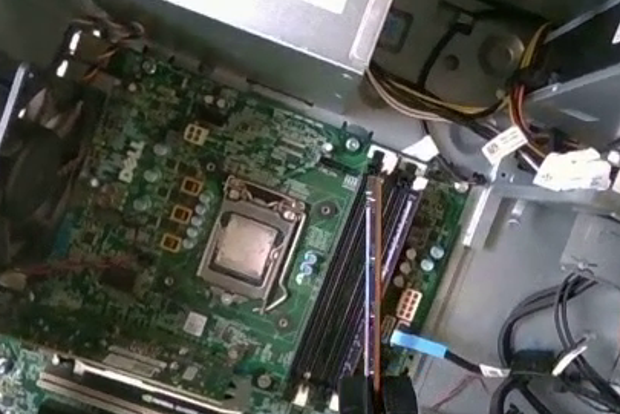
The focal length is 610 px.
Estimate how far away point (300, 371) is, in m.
0.373
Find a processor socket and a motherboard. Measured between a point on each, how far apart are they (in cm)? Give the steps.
Processor socket: pixel (245, 259), depth: about 37.0 cm
Motherboard: pixel (164, 321), depth: about 37.6 cm
Offset across the image: about 6.4 cm
Depth offset = 37.6 - 37.0 = 0.6 cm
Total distance = sqrt(offset across the image^2 + depth offset^2) = sqrt(6.4^2 + 0.6^2) = 6.4 cm
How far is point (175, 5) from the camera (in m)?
0.230
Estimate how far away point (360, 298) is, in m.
0.373
